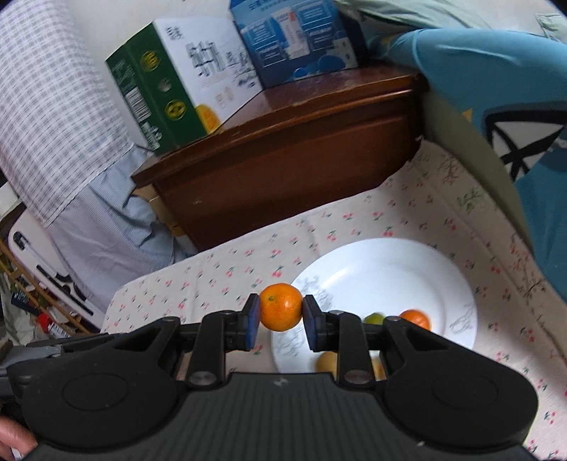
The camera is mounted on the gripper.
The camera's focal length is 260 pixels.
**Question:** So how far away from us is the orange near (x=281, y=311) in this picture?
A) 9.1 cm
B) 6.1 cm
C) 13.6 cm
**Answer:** C

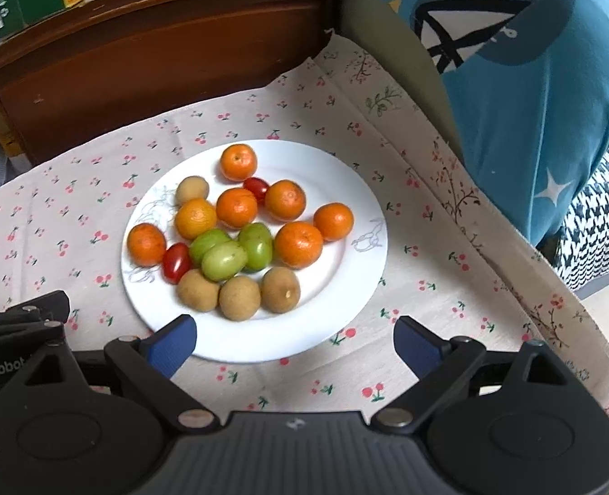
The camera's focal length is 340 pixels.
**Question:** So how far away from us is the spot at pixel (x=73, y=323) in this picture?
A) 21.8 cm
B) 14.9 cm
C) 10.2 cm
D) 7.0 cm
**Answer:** A

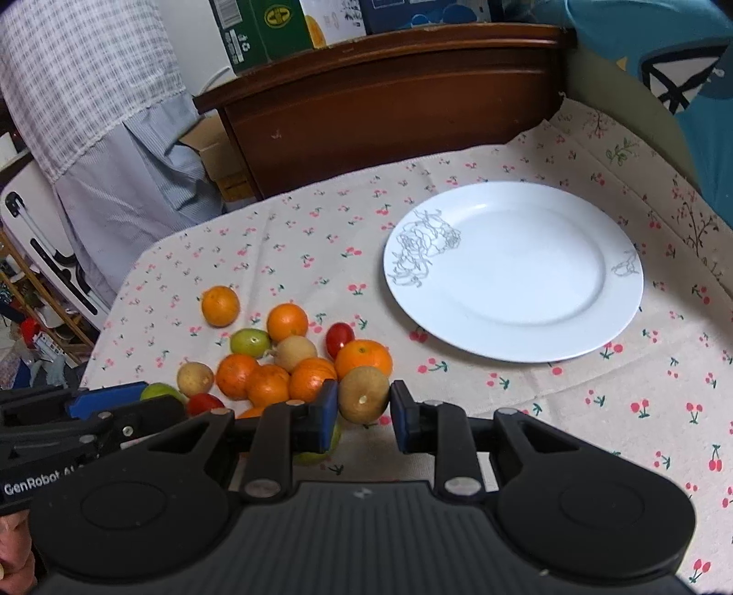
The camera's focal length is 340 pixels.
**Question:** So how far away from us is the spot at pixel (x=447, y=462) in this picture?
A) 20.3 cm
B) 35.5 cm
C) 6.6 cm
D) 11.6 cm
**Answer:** C

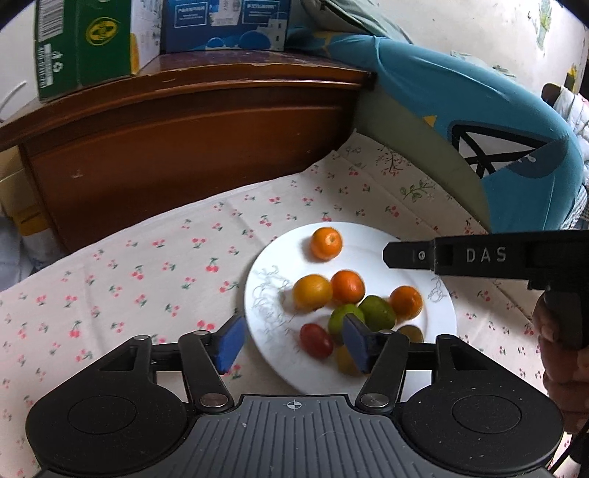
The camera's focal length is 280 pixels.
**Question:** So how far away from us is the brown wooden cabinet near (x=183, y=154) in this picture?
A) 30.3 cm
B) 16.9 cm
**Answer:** A

